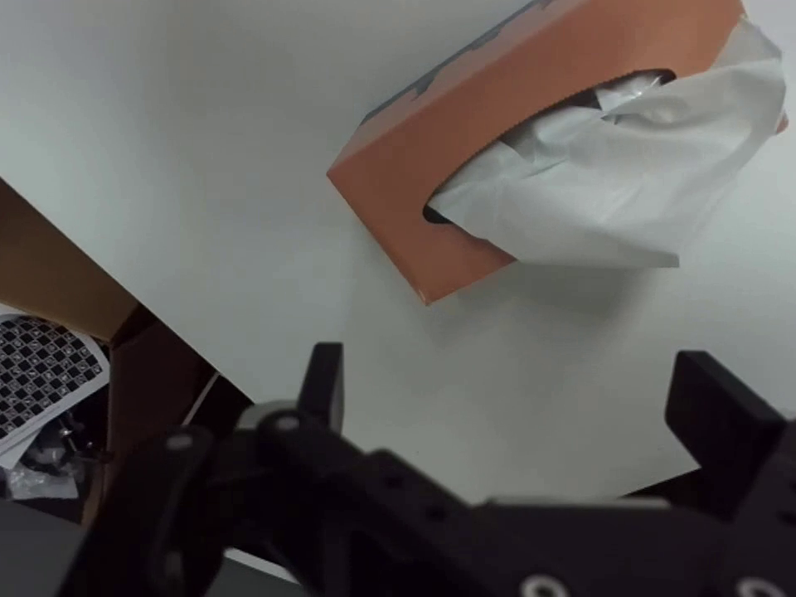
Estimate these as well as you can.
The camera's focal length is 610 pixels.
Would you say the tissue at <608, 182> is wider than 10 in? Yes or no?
no
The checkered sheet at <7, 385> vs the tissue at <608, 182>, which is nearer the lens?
the tissue
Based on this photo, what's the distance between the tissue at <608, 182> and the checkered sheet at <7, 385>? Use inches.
around 45.8 in
